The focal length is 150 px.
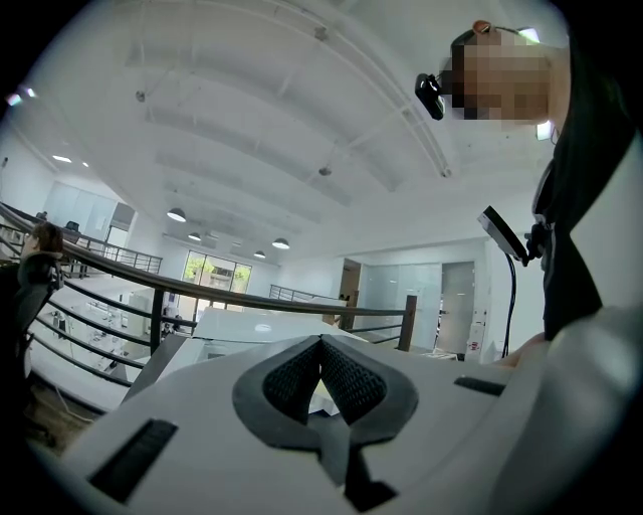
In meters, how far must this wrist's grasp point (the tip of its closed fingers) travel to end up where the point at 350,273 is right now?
6.13

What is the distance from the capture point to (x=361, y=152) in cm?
263.0

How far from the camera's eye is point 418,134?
1722 millimetres

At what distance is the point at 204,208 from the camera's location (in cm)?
486.7

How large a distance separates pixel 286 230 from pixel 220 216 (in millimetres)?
2818

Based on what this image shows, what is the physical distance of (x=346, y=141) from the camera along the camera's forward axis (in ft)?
7.99

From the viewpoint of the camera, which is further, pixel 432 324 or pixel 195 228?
pixel 195 228

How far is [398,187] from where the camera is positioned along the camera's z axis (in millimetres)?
3281

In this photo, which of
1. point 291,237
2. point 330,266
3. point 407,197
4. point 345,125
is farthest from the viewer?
point 291,237

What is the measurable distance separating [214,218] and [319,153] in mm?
5194

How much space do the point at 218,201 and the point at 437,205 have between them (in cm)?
632.3

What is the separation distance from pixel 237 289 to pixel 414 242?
6939 mm

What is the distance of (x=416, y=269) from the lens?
4.44 meters

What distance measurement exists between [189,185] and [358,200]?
17.855 feet

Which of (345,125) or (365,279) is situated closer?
(345,125)

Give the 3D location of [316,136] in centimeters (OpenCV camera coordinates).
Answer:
(-8.7, -240.4, 249.9)

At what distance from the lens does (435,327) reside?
3595 millimetres

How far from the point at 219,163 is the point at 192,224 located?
3781 mm

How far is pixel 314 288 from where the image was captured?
5.47m

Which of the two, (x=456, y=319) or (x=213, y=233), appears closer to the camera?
(x=456, y=319)

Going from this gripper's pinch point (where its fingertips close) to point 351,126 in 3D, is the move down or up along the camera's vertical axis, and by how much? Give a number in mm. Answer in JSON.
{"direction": "up", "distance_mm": 2399}

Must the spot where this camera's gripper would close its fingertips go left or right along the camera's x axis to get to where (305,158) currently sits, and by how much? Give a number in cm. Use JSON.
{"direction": "left", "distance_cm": 36.2}

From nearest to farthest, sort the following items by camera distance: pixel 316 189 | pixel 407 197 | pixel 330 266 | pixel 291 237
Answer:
1. pixel 407 197
2. pixel 316 189
3. pixel 330 266
4. pixel 291 237

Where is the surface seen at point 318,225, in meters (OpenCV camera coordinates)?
(-0.088, -1.206, 5.378)

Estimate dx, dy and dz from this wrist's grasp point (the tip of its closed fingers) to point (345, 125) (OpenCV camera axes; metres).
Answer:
(0.407, -2.414, 2.043)

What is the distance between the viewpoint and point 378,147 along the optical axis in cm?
244.2

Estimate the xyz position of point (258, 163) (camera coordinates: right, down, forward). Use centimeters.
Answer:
(-157.1, -240.9, 329.6)
